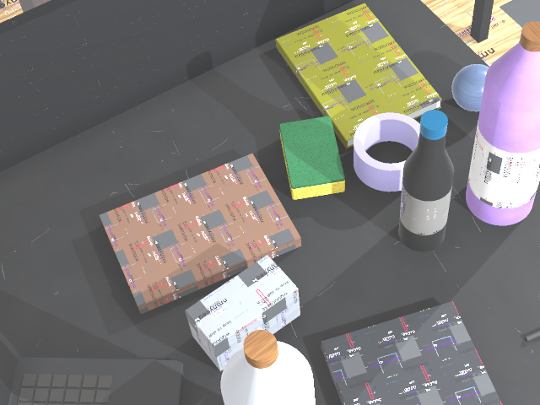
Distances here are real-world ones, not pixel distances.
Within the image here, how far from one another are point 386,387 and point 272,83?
0.52m

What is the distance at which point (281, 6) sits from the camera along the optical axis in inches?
56.15

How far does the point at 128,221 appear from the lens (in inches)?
49.90

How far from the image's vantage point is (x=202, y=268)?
3.993 ft

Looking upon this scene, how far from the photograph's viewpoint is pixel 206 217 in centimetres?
126.2

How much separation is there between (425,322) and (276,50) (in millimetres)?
518

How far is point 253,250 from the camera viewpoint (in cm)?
122.8

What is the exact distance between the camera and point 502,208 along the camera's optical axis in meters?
1.22

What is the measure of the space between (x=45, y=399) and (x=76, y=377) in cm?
4.4

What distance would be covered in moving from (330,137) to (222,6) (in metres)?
0.25

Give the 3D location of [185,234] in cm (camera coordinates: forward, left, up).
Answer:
(124.9, 11.2, -4.2)

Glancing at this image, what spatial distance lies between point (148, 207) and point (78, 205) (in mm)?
110

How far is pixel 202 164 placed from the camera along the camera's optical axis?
134.1 centimetres

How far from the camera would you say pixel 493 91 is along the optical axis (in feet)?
3.52

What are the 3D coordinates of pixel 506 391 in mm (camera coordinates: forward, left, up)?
(1117, -278, -221)

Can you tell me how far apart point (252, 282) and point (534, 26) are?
0.43 m

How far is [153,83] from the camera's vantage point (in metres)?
1.40

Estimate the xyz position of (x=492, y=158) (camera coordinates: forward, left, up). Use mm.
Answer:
(1146, -268, 53)
